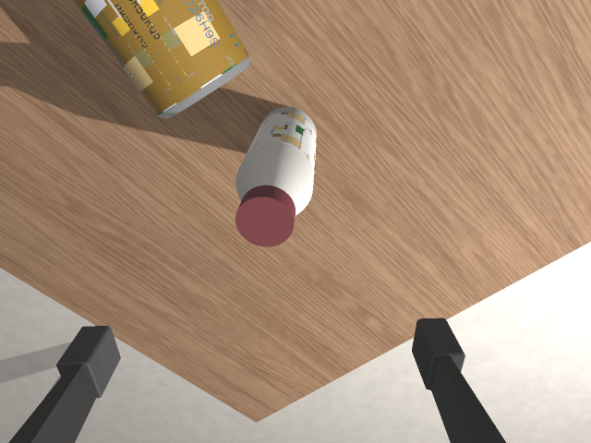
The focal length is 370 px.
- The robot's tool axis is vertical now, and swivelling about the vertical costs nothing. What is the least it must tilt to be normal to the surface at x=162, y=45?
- 10 degrees
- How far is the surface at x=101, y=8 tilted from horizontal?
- 20 degrees
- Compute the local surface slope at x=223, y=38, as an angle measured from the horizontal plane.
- 65 degrees
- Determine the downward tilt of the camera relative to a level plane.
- 58 degrees
